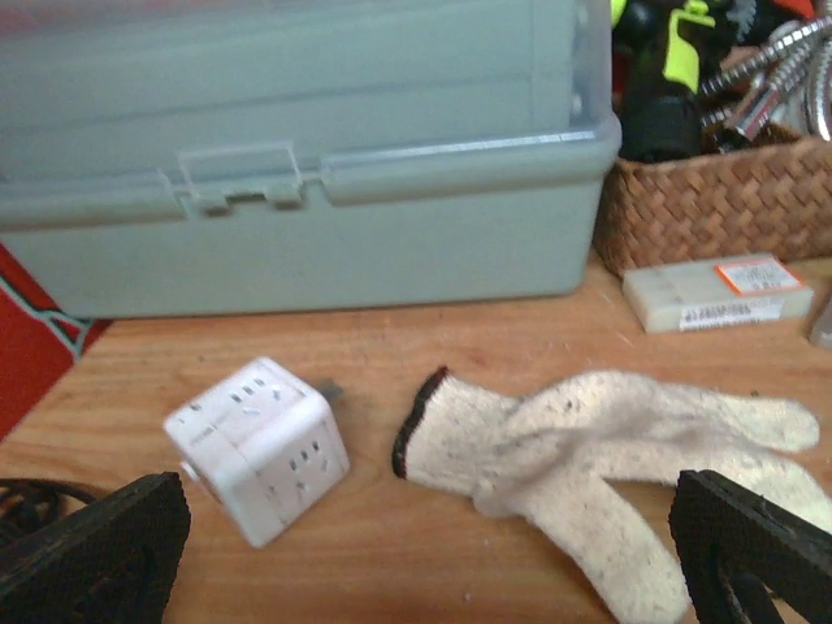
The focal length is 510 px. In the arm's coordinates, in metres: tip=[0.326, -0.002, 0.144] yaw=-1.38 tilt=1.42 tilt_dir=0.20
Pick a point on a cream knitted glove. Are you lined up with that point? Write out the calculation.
Cream knitted glove: at (611, 449)
Spot straight below the gripper: below the picture
Offset right in the picture ≈ 0.063 m
Offset up in the picture ≈ 0.079 m
Picture right, in the arm's axes = (cos(yaw), sin(yaw)) = (cos(-1.38), sin(-1.38)) = (0.190, -0.982)
Picture up, in the arm's axes = (-sin(yaw), cos(yaw)) = (0.982, 0.190)
Move = offset right × picture right + offset up × picture up = 0.063 × (0.190, -0.982) + 0.079 × (0.982, 0.190) = (0.090, -0.047) m
Goal = tip + move = (0.326, -0.002) + (0.090, -0.047) = (0.416, -0.049) m
Length of the move = √(0.090² + (-0.047)²) = 0.102 m
Lined up (within 0.02 m)? 0.102 ≥ 0.02, so no
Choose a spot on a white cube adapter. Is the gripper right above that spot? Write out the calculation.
White cube adapter: at (261, 449)
Spot straight below the gripper: below the picture
Offset right in the picture ≈ -0.079 m
Offset up in the picture ≈ 0.082 m
Picture right, in the arm's axes = (cos(yaw), sin(yaw)) = (cos(-1.38), sin(-1.38)) = (0.190, -0.982)
Picture up, in the arm's axes = (-sin(yaw), cos(yaw)) = (0.982, 0.190)
Move = offset right × picture right + offset up × picture up = -0.079 × (0.190, -0.982) + 0.082 × (0.982, 0.190) = (0.066, 0.093) m
Goal = tip + move = (0.326, -0.002) + (0.066, 0.093) = (0.392, 0.091) m
Length of the move = √(0.066² + 0.093²) = 0.114 m
Lined up (within 0.02 m)? 0.114 ≥ 0.02, so no
